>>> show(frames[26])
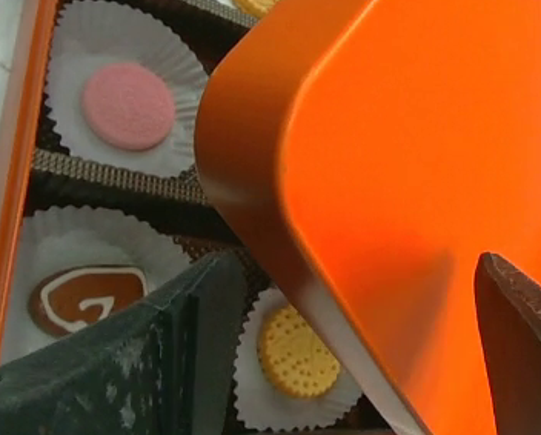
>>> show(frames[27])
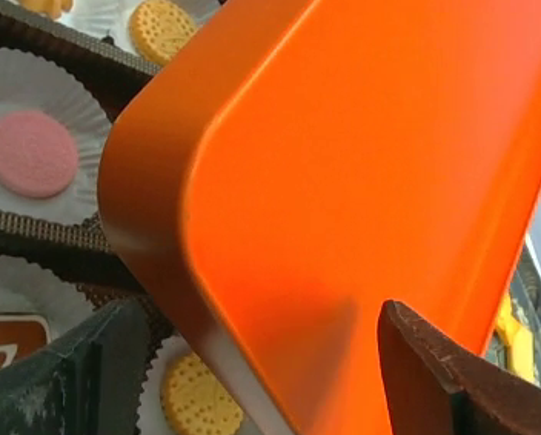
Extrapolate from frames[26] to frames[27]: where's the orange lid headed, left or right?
left
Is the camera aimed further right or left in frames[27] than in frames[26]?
right
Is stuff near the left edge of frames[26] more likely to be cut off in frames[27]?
yes
